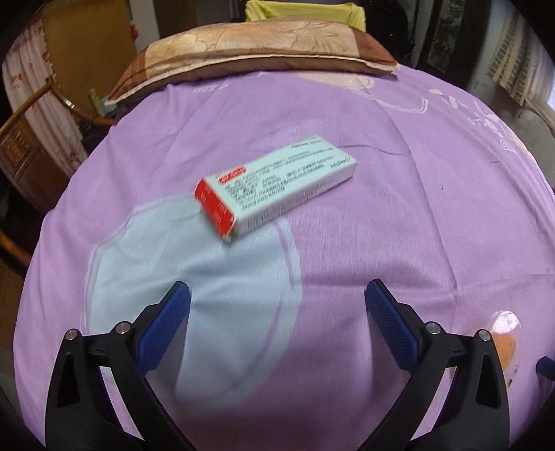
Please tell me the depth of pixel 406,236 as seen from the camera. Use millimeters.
126mm
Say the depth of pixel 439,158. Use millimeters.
176mm
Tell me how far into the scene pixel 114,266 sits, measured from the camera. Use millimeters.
113mm
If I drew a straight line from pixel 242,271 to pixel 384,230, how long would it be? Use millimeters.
93mm
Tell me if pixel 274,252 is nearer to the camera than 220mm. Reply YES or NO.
YES
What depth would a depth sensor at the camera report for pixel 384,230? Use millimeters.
128mm
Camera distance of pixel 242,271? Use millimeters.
115mm
